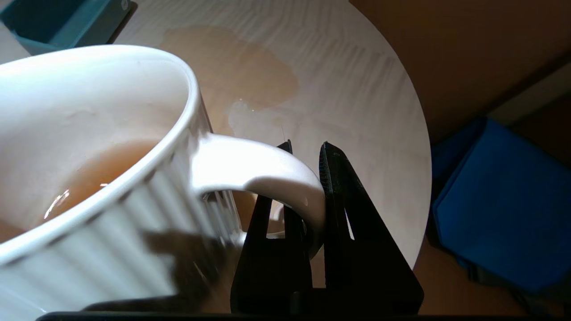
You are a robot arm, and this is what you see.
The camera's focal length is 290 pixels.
What's the distance from my viewpoint to the point at (394, 74) (millimeters)? No need to be exact.
=> 354
From where this photo was taken, how far away is the point at (529, 46) (millimeters)? No need to be exact.
=> 437
How far apart are the point at (529, 46) and the point at (394, 74) in real space, point to point (millimeters)? No need to be exact.
=> 264
Please estimate how far the point at (362, 121) lies from the point at (122, 123). (in millimeters) No need to be exact.
=> 248
